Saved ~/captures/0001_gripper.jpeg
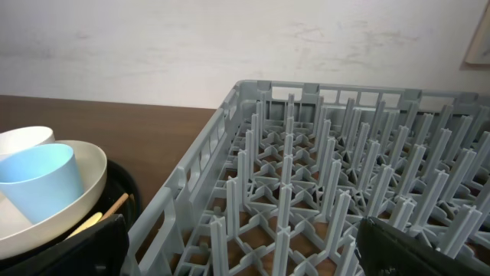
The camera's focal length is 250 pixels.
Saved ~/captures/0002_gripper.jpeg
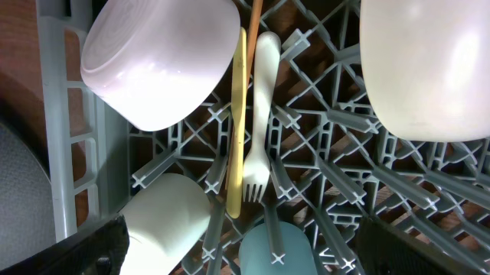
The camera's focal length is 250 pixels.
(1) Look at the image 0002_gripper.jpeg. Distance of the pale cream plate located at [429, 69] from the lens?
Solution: Looks like 12.7 centimetres.
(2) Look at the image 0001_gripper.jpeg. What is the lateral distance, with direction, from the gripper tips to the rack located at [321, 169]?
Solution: Should be 10.9 centimetres to the right.
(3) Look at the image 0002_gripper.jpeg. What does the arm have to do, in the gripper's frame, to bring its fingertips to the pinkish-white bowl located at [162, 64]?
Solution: Shift 4.5 centimetres to the left, 5.1 centimetres up and 6.9 centimetres forward.
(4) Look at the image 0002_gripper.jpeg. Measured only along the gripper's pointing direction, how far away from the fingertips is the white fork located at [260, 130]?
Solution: Something like 14.5 centimetres.
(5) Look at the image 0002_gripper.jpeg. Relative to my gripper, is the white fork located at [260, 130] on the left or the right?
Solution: I'd say right.
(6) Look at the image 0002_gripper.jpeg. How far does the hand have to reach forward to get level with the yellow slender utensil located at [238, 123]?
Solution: 12.9 centimetres more.
